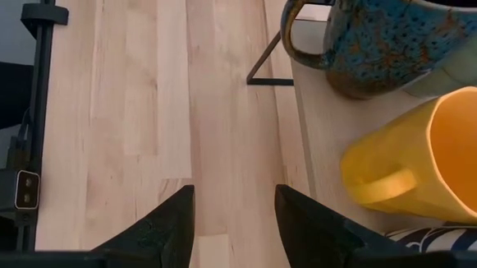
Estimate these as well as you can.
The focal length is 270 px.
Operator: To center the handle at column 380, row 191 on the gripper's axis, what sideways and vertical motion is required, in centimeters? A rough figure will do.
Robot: Aligning the claw with the handle at column 380, row 191 in gripper coordinates takes 10 cm to the right and 3 cm down.
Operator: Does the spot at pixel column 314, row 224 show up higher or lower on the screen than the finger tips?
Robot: The spot at pixel column 314, row 224 is lower in the photo.
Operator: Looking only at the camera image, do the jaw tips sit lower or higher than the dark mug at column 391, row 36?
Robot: In the camera image, the jaw tips appear lower than the dark mug at column 391, row 36.
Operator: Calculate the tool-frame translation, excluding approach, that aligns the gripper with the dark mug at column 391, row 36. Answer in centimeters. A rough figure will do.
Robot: Move 11 cm to the right and 6 cm up.
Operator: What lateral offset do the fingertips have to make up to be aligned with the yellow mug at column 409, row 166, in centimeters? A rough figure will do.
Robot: Roughly 12 cm to the right.
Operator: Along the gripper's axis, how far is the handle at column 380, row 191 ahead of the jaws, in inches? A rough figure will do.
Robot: 2 in ahead.
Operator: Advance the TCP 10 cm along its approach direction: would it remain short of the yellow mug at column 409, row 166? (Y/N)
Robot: N
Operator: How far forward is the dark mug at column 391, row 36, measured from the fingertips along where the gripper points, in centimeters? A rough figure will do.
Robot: Estimated 10 cm.
